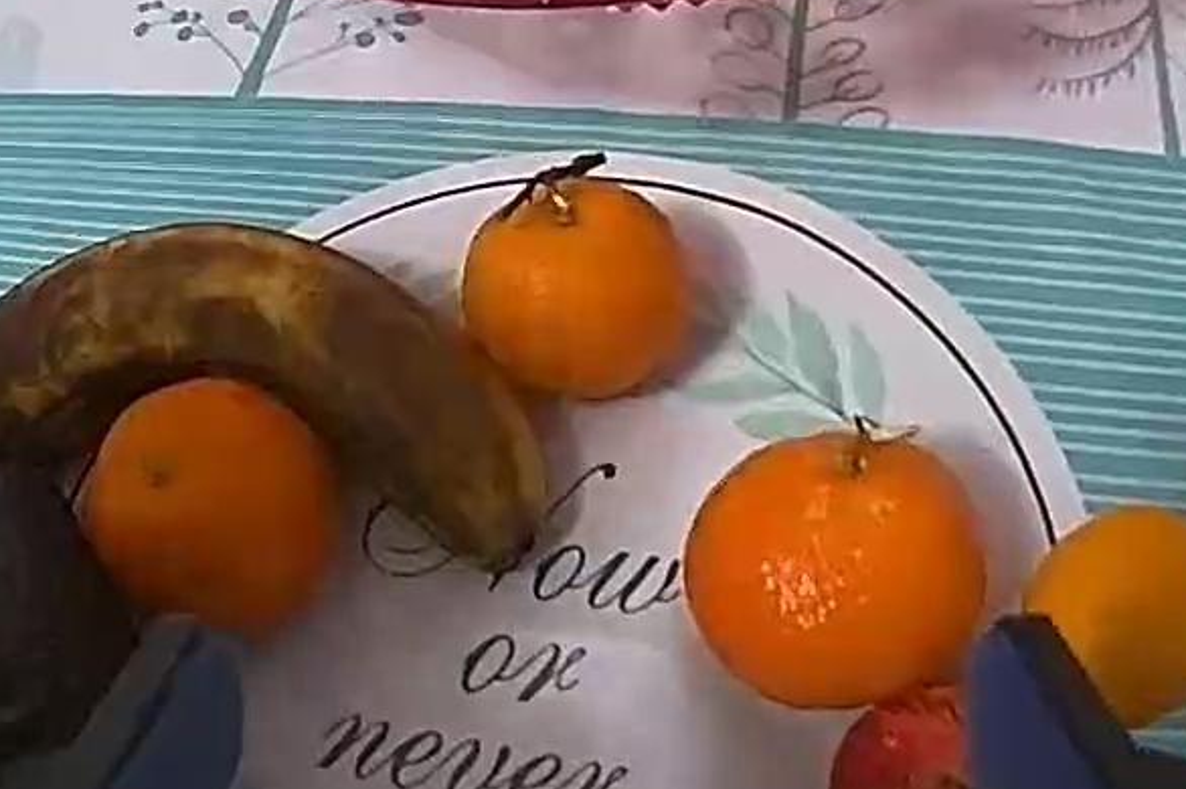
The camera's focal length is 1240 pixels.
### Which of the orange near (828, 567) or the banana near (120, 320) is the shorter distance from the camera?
orange

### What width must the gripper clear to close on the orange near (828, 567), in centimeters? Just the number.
4.3

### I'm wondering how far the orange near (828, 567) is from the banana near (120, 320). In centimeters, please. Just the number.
13.9

